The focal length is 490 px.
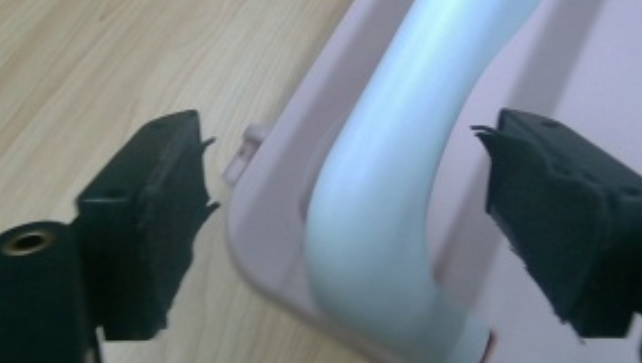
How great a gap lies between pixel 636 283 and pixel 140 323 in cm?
7.7

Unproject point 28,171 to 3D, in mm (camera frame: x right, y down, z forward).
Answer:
(-188, -7, 308)

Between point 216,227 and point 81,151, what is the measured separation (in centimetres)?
10.5

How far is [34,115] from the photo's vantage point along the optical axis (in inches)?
12.60

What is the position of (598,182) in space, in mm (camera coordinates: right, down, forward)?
(42, 0, 74)

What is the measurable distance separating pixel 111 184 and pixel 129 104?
10.44 inches

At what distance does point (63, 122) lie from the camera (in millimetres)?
318

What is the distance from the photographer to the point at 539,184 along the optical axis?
85 millimetres

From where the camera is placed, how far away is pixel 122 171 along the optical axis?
0.082m

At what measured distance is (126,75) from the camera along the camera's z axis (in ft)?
1.071

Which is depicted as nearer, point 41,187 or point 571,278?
point 571,278

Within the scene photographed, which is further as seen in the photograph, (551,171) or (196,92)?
(196,92)

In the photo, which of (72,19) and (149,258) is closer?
(149,258)

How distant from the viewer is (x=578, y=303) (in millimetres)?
77

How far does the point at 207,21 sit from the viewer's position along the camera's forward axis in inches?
13.27

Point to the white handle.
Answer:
(423,113)

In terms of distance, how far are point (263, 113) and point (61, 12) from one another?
174 mm

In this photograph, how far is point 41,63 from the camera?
1.090 feet
